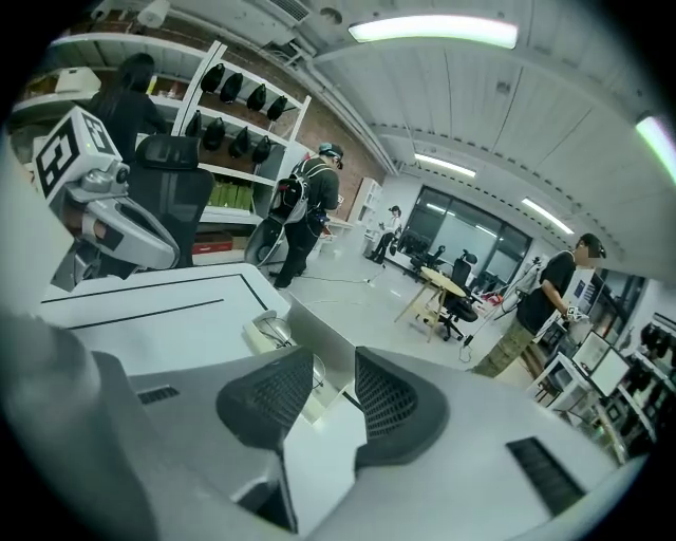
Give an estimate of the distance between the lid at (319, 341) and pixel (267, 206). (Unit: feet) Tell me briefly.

The lid at (319, 341) and pixel (267, 206) are 5.8 ft apart.

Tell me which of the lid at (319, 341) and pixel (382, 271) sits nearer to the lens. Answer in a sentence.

Weighing the lid at (319, 341) against pixel (382, 271) for camera distance, the nearer is the lid at (319, 341).

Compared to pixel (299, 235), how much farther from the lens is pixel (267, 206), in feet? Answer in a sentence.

Along the optical axis, pixel (267, 206) lies beyond pixel (299, 235) by 0.8 ft.

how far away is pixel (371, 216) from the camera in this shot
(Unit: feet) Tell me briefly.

Along the camera's viewing axis, pixel (371, 216) is 13.7 ft out.

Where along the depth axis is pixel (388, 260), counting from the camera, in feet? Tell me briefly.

The range from the camera to pixel (388, 260) is 14.9 ft.

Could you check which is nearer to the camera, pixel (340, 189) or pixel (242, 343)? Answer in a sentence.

Between pixel (340, 189) and pixel (242, 343), the lens is nearest to pixel (242, 343).

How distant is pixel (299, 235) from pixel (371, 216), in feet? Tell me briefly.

Going straight from pixel (371, 216) to pixel (299, 235) covers 10.8 ft.

